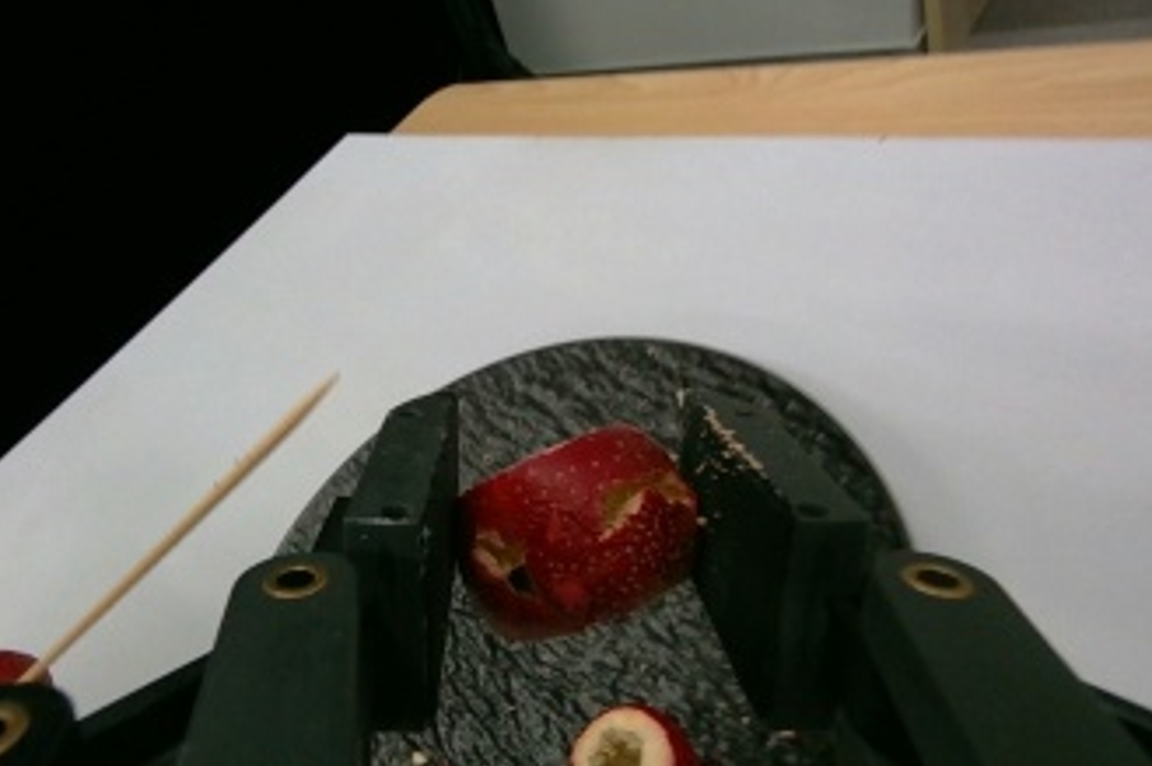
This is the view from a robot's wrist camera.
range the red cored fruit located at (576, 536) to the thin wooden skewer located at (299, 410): 309 mm
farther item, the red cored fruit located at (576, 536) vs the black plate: the black plate
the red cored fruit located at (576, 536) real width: 21 mm
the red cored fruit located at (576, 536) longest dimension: 29 mm
